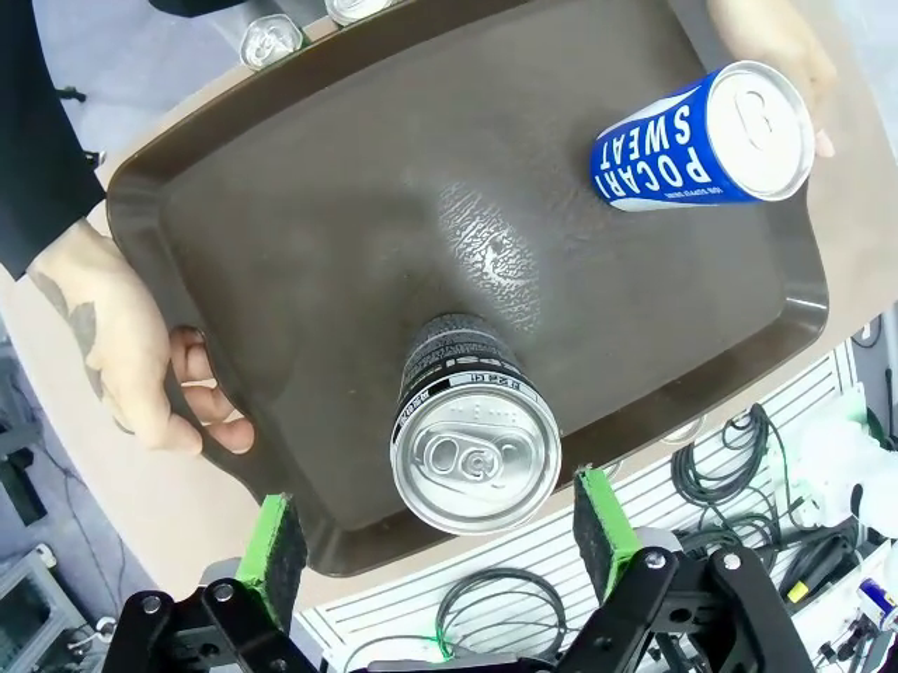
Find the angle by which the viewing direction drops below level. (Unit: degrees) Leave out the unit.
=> 79
